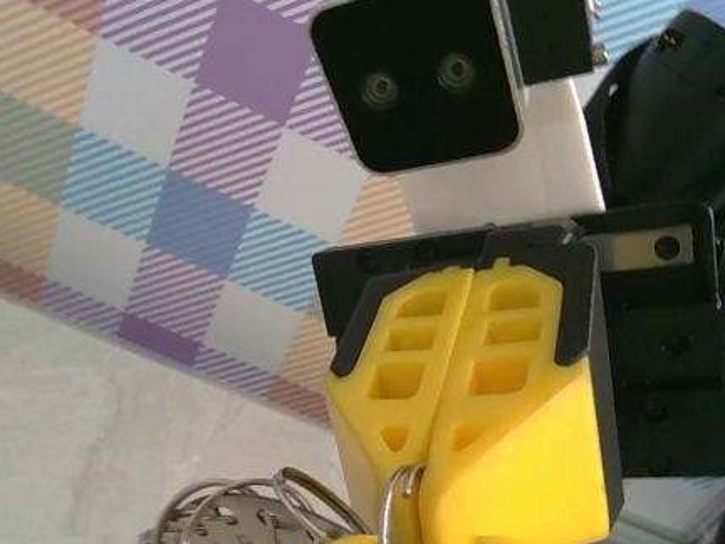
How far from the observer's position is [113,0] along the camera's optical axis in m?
0.599

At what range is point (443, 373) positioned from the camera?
0.118 metres

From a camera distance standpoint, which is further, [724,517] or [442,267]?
[724,517]

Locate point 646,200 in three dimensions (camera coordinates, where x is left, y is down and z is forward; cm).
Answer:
(-9.3, -2.3, 21.0)

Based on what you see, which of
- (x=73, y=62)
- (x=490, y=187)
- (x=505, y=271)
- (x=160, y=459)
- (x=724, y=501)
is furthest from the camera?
(x=724, y=501)

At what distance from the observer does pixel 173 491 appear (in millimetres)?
544

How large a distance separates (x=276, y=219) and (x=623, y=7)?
14.42 inches

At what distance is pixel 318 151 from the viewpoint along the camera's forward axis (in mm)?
633

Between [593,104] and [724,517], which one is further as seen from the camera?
[724,517]

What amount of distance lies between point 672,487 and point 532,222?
28.16 inches

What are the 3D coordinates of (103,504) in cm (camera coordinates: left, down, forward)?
(19.8, 17.8, 51.0)

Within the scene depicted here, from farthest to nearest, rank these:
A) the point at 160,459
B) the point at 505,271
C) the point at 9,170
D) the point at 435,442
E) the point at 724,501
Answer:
the point at 724,501 → the point at 9,170 → the point at 160,459 → the point at 505,271 → the point at 435,442

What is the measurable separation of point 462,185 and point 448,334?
5.6cm

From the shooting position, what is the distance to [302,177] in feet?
2.115

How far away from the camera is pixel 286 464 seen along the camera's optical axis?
61.9 centimetres

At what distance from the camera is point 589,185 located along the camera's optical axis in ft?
0.526

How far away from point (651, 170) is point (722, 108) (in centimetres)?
2.7

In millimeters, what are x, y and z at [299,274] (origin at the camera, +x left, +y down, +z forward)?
(64, 3, 690)

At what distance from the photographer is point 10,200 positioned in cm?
69.5

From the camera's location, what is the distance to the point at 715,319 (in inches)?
5.84

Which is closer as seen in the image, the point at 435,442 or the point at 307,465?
the point at 435,442

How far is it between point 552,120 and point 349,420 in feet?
0.284

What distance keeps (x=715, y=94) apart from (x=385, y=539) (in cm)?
17.7
